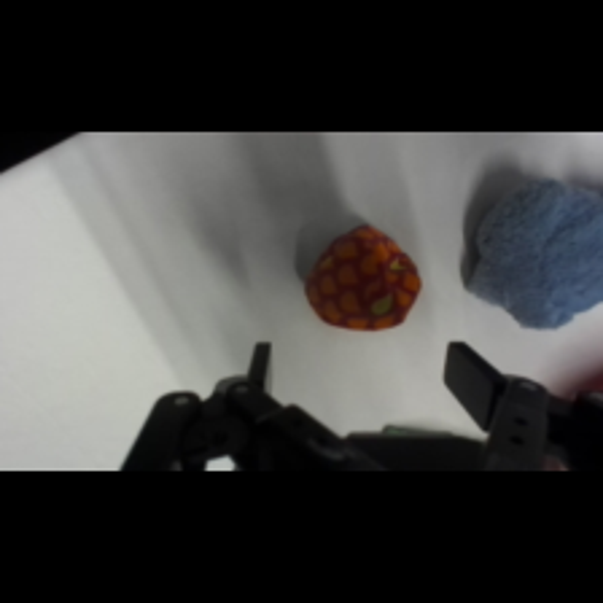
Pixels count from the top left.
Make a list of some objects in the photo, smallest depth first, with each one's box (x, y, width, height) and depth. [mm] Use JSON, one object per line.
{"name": "orange patterned bean bag", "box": [307, 226, 116, 105], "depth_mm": 166}
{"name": "blue cloth", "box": [468, 180, 135, 148], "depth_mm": 174}

